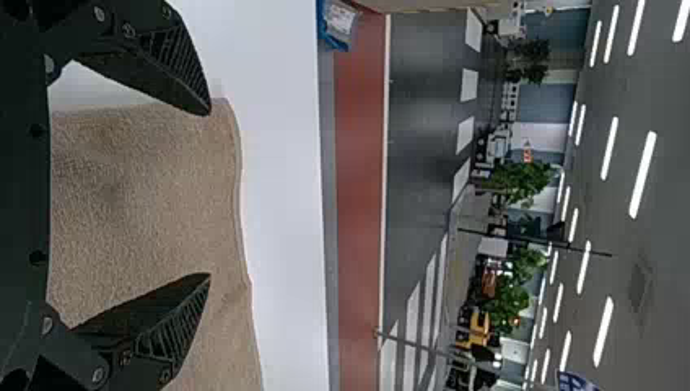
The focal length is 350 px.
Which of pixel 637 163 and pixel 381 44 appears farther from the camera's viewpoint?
pixel 637 163

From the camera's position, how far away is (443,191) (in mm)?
5711

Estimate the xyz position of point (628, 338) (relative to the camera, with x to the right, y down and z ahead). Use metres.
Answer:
(3.829, 1.943, 4.707)

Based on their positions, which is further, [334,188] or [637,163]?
[637,163]

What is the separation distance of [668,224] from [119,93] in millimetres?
5570

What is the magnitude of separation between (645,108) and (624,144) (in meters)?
0.926

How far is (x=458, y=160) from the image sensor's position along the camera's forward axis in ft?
21.843

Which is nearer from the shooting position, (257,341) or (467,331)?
(257,341)

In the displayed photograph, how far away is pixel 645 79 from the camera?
5628 mm

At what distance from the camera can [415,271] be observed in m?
4.635

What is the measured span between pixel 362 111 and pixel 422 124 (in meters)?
1.695

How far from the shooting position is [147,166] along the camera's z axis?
249 millimetres

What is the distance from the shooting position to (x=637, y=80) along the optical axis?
602.7 cm

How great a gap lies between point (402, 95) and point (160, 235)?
3.302 metres

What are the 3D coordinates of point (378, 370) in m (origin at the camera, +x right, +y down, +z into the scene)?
(0.354, 1.878, 3.733)

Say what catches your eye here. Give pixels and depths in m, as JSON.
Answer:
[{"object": "towel", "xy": [147, 196], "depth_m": 0.251}]

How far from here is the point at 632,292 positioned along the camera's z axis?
15.870 feet

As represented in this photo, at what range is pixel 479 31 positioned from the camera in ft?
22.922
